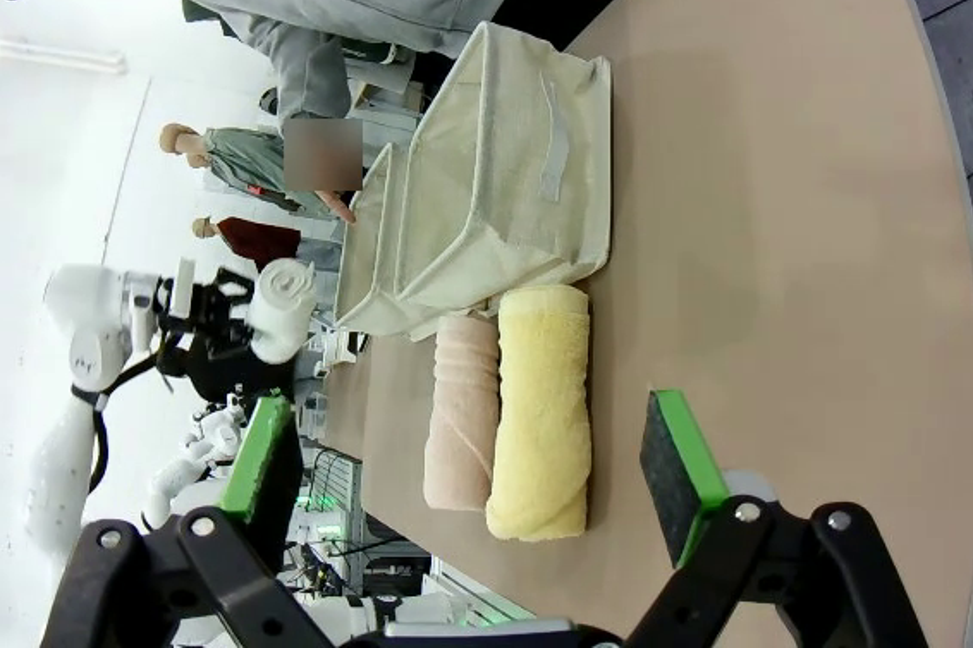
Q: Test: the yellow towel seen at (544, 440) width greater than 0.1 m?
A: No
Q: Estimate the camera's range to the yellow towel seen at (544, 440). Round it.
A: 0.48 m
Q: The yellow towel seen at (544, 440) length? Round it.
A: 0.21 m
